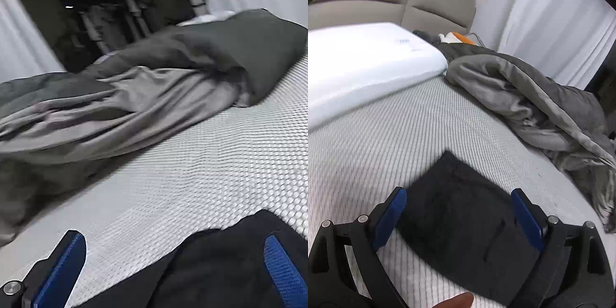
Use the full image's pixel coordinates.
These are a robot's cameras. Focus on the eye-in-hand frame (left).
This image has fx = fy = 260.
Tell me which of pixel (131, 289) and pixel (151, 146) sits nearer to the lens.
Should be pixel (131, 289).
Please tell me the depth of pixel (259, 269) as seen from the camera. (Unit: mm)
Close to 197 mm.
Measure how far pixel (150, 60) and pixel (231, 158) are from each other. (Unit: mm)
The distance is about 318 mm.
